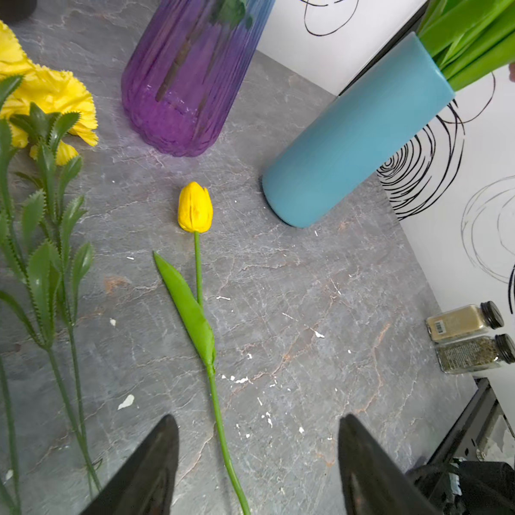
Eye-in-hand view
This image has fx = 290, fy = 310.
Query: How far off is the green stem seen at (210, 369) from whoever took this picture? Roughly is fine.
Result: It's roughly 238 mm from the lens.
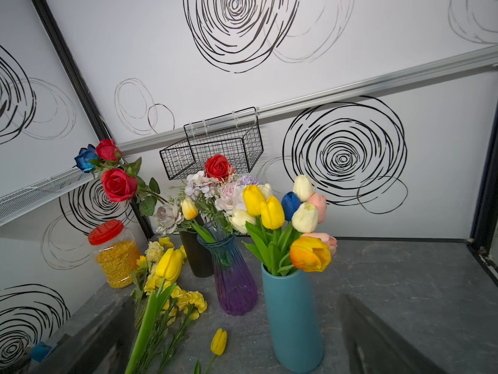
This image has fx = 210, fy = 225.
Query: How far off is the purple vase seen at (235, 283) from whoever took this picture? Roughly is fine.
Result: It's roughly 501 mm from the lens.
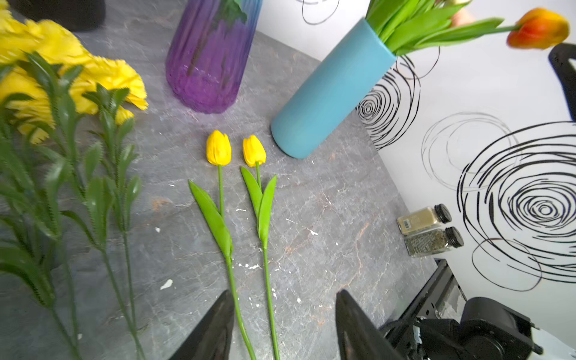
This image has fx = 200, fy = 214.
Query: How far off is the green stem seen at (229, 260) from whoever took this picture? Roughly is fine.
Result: It's roughly 239 mm from the lens.
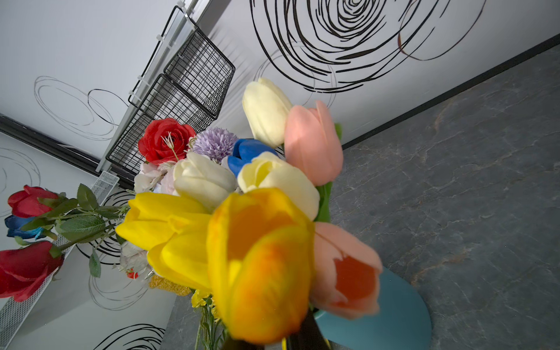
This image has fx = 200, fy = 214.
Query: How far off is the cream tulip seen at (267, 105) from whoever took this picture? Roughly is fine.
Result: It's roughly 117 mm from the lens.
